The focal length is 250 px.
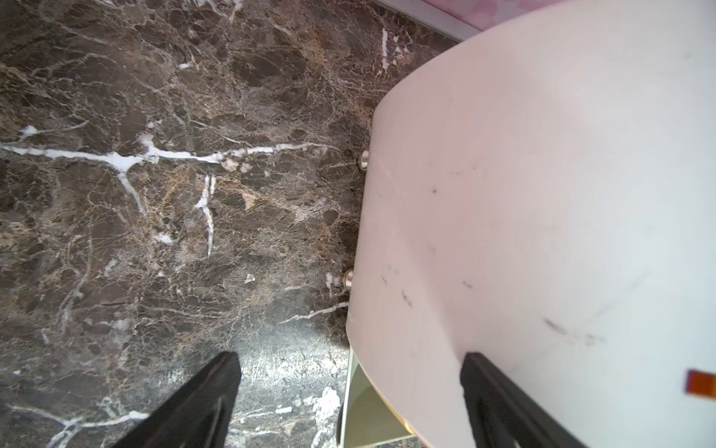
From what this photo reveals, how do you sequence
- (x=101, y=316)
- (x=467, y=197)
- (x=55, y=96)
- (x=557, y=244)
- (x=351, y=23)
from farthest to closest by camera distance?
(x=351, y=23)
(x=101, y=316)
(x=55, y=96)
(x=467, y=197)
(x=557, y=244)

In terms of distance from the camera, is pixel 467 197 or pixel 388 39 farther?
pixel 388 39

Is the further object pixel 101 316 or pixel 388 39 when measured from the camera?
pixel 388 39

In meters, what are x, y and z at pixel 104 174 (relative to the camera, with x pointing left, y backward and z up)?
(0.205, -0.209, 0.039)

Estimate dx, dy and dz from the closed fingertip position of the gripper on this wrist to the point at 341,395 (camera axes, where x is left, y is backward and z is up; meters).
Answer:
(0.010, -0.210, -0.146)

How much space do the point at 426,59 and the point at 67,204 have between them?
372 mm

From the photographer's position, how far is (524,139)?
98 mm

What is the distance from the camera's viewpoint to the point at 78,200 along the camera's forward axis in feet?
0.67

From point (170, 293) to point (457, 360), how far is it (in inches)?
9.80

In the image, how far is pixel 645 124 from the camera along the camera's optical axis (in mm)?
76

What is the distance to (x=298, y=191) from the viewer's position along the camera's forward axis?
262 mm

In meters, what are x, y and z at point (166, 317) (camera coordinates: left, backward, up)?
(0.172, -0.235, -0.083)

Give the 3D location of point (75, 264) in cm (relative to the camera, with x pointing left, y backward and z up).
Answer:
(23.0, -20.9, -3.2)

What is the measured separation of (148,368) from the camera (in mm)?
235

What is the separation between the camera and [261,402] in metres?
0.28

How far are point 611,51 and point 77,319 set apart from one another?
0.37 meters

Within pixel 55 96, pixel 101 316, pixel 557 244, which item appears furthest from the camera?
pixel 101 316

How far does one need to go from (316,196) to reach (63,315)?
0.772 ft

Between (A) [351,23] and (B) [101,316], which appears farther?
(A) [351,23]

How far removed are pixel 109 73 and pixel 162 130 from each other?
52mm

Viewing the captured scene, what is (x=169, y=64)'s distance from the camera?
21.5 centimetres

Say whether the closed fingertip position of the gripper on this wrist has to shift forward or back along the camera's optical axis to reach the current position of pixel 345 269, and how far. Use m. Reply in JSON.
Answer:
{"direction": "forward", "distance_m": 0.194}

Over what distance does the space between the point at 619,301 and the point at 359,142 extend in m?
0.24

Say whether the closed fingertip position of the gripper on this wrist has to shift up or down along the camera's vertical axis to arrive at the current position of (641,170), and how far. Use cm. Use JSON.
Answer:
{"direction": "up", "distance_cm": 6.6}

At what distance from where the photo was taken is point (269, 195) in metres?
0.25

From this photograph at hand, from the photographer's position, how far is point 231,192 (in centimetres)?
24.2

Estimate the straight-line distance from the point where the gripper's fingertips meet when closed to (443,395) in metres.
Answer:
0.05
